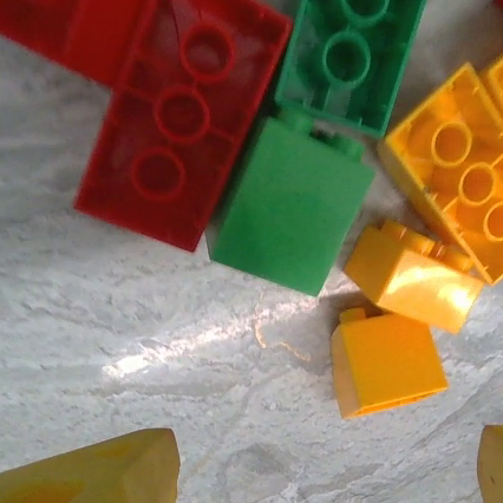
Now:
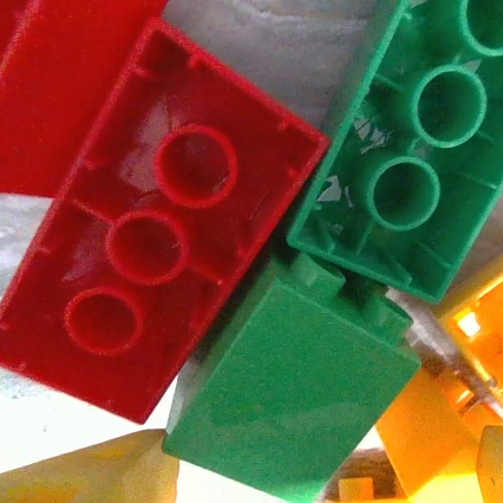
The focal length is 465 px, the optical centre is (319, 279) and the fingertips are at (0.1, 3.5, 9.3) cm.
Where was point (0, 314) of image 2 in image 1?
[88, 174]
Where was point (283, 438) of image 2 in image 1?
[291, 238]
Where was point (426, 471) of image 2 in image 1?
[386, 277]
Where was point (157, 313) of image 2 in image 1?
[193, 167]
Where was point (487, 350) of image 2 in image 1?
[421, 171]
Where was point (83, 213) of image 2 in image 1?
[133, 96]
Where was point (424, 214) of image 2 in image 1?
[363, 71]
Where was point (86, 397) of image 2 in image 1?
[153, 235]
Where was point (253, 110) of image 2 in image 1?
[239, 6]
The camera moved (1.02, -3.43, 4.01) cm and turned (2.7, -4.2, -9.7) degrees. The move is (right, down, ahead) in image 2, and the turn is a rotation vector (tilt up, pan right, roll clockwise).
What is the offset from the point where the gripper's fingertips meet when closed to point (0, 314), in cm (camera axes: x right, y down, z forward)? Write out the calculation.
Same point in image 1: (88, 174)
Lens distortion: small
Without the rotation = (88, 174) rotated by (-2.7, 4.2, 9.7) degrees = (149, 167)
Disparity in x = 149 − 0 = 149 px
Pixels from centre = 149 − 319 = -170 px
Depth = (focal length × move right − pixels from centre × move ahead) / disparity = (465 × 1.02 − (-170) × 4.01) / 149 = (474.3 − (-681.7)) / 149 = 1156 / 149 = 7.8 cm
Right of the camera = (x − centre x) × depth / focal length = (0 − 319) × 7.8 / 465 = -5.4 cm
Down from the camera = (y − centre y) × depth / focal length = (314 − 279) × 7.8 / 465 = 0.6 cm
From the fingertips = (right, down, depth) − fingertips = (-5.4, 0.6, 7.8) − (0.1, 3.5, 9.3) = (-5.5, -2.9, -1.5) cm
Between the fingers? no
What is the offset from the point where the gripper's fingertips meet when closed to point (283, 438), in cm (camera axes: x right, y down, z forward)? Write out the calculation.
Same point in image 1: (291, 238)
Lens distortion: small
Without the rotation = (291, 238) rotated by (-2.7, 4.2, 9.7) degrees = (330, 259)
Disparity in y = 259 − 438 = -179 px
Pixels from centre = 259 − 279 = -20 px
Depth = (focal length × move down − pixels from centre × move ahead) / disparity = (465 × (-3.43) − (-20) × 4.01) / (-179) = (-1594.95 − (-80.2)) / (-179) = -1514.75 / (-179) = 8.5 cm
Right of the camera = (x − centre x) × depth / focal length = (283 − 319) × 8.5 / 465 = -0.7 cm
Down from the camera = (y − centre y) × depth / focal length = (438 − 279) × 8.5 / 465 = 2.9 cm
From the fingertips = (right, down, depth) − fingertips = (-0.7, 2.9, 8.5) − (0.1, 3.5, 9.3) = (-0.8, -0.6, -0.8) cm
Between the fingers? yes
